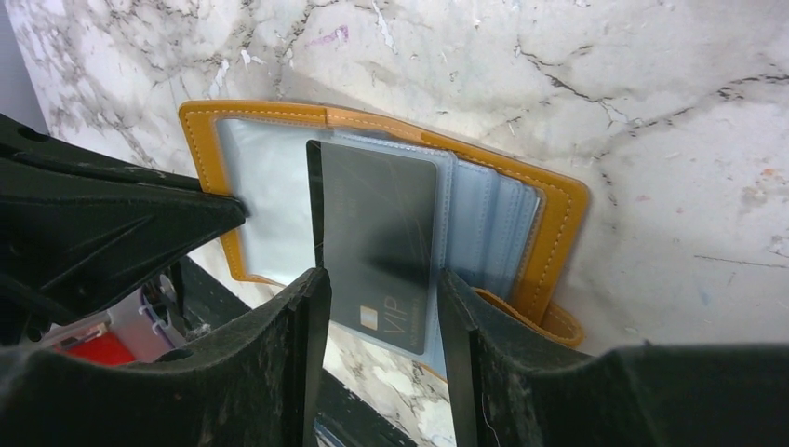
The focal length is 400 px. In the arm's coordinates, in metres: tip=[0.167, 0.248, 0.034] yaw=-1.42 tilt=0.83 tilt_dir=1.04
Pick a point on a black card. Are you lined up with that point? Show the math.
Black card: pixel (381, 219)
Spot straight below the gripper: (403, 265)
Offset right in the image ~ -0.008 m
Offset up in the image ~ 0.018 m
Image right, in the arm's axes = (cos(yaw), sin(yaw)) = (cos(-1.42), sin(-1.42)) = (0.150, -0.989)
Image up, in the arm's axes = (-sin(yaw), cos(yaw)) = (0.989, 0.150)
Move = offset right * image right + offset up * image up = -0.008 * (0.150, -0.989) + 0.018 * (0.989, 0.150) = (0.017, 0.011) m
New position = tip + move = (0.167, 0.248) + (0.017, 0.011) = (0.184, 0.259) m
Length of the move = sqrt(0.017**2 + 0.011**2) = 0.02025 m
Lined up (within 0.02 m)? 0.02025 >= 0.02, so no
